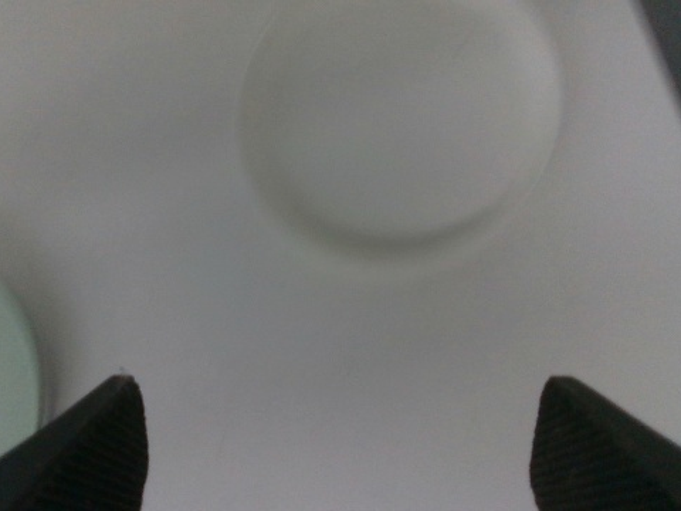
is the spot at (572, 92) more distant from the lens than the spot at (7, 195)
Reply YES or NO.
NO

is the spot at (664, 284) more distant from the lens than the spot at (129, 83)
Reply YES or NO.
NO

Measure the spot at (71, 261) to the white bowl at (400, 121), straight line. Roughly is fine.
234 mm or so.

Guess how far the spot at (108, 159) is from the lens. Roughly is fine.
Close to 431 mm.

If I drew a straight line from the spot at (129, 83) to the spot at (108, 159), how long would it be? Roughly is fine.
I'd say 57 mm.

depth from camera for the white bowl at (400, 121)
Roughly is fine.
Depth: 393 mm.

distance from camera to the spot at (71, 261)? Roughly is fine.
420 mm or so.

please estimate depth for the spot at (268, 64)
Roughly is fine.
About 409 mm.

